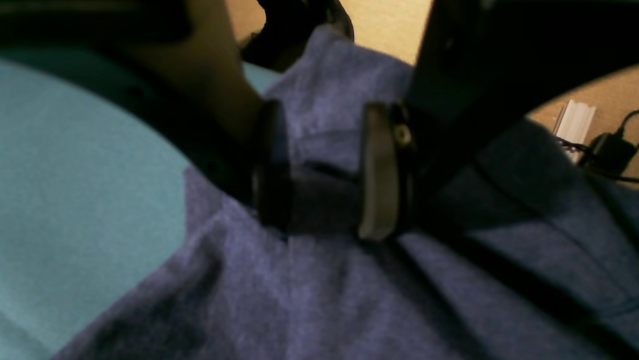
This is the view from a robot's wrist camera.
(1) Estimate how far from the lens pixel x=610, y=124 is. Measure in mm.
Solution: About 813 millimeters
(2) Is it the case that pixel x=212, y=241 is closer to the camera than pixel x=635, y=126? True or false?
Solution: True
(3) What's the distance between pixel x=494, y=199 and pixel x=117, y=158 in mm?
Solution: About 195 millimeters
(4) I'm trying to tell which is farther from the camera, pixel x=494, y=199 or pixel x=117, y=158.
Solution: Pixel x=117, y=158
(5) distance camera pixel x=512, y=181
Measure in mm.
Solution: About 133 millimeters
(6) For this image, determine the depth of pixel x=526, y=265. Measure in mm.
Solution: About 128 millimeters
